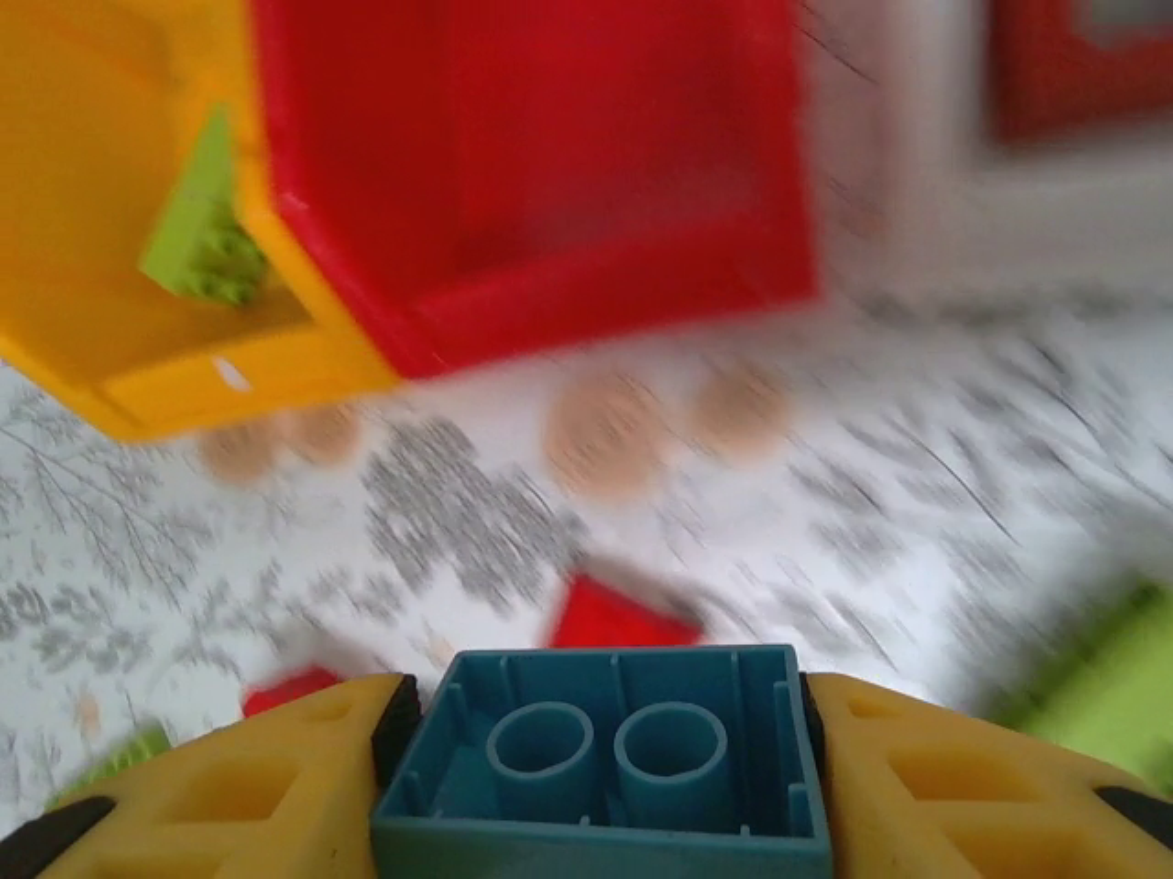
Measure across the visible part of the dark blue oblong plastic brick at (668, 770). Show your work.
Actual size ≈ 1.2 cm
Endpoints: (621, 776), (730, 764)
Size in the image = √((730 − 621)² + (776 − 764)²) = 110 px
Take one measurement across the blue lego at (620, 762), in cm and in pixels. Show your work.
Actual size ≈ 4.5 cm
Endpoints: (402, 762), (814, 762)
Size in the image = 814 − 402 = 412 px
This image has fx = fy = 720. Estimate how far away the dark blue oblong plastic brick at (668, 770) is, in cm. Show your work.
Depth = focal length × actual size ÷ size in the image = 720 × 1.2 ÷ 110 = 7.9 cm
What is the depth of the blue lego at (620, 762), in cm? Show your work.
Depth = focal length × actual size ÷ size in the image = 720 × 4.5 ÷ 412 = 7.9 cm
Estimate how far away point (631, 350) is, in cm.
22.1
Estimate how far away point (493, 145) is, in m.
0.235
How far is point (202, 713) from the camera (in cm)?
27.7
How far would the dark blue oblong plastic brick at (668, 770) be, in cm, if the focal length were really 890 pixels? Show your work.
Depth = focal length × actual size ÷ size in the image = 890 × 1.2 ÷ 110 = 9.7 cm
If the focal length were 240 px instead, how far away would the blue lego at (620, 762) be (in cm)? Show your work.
Depth = focal length × actual size ÷ size in the image = 240 × 4.5 ÷ 412 = 2.6 cm
